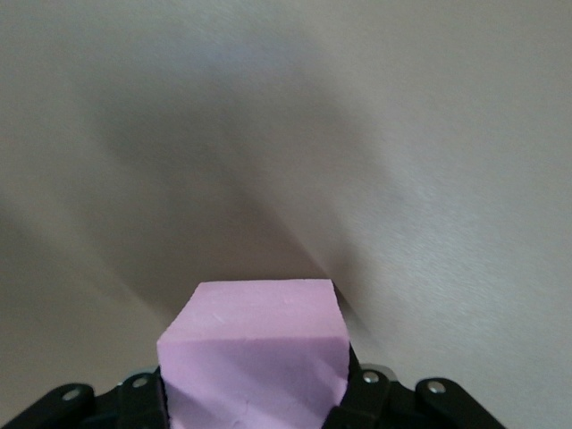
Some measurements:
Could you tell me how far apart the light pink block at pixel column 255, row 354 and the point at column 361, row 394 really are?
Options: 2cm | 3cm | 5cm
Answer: 3cm
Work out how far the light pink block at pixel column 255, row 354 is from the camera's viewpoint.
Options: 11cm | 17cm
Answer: 11cm
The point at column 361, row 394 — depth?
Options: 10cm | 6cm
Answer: 10cm
